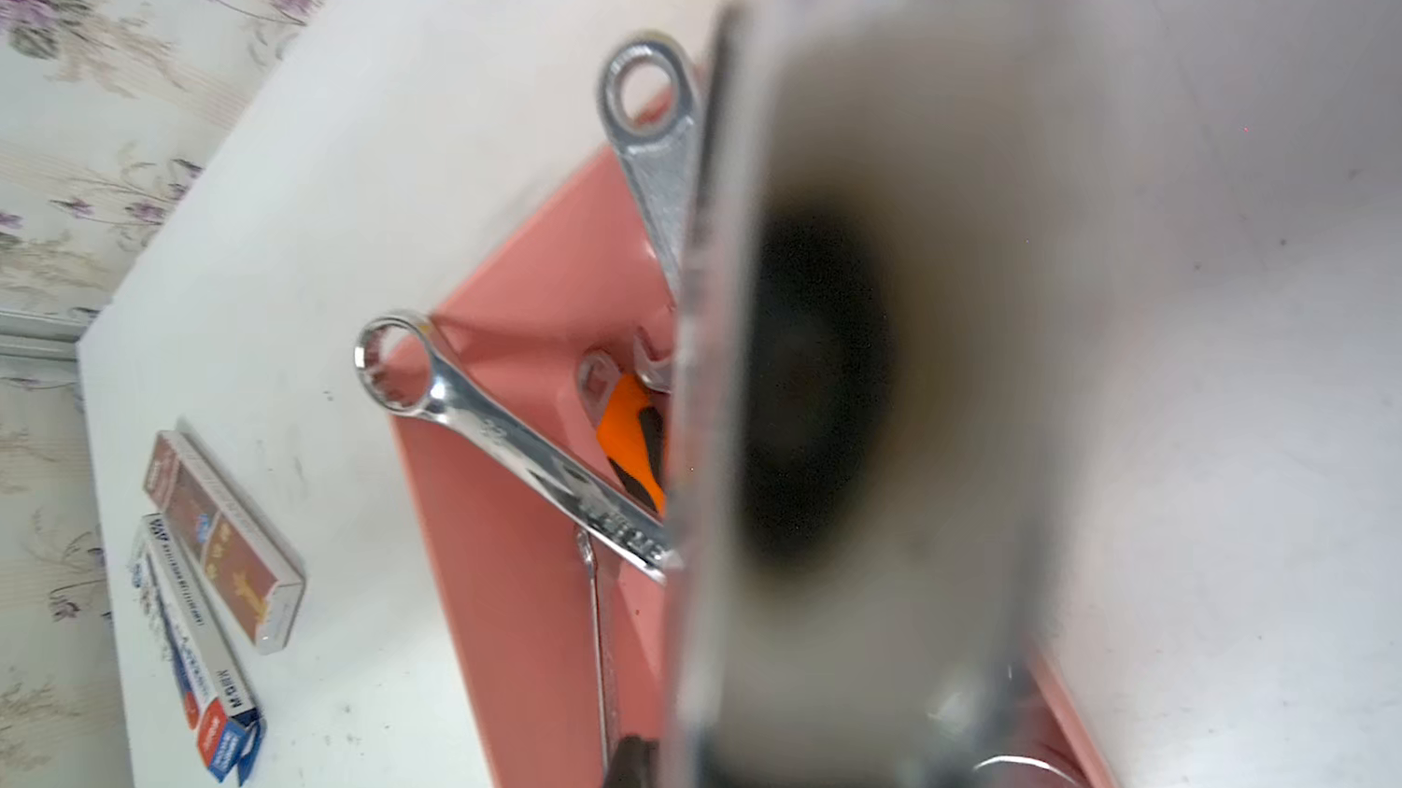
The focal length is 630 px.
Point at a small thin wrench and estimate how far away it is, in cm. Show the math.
Position in the image: (453, 401)
Edges: (364, 327), (644, 573)
Span in the image = sqrt((644 - 364)^2 + (573 - 327)^2) = 373 px
Real span: about 12.1 cm
Depth = focal length * real span / span in the image = 630 * 12.1 / 373 = 20.4 cm
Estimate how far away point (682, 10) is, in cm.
26.8
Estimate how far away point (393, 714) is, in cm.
33.9
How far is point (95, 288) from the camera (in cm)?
60.8
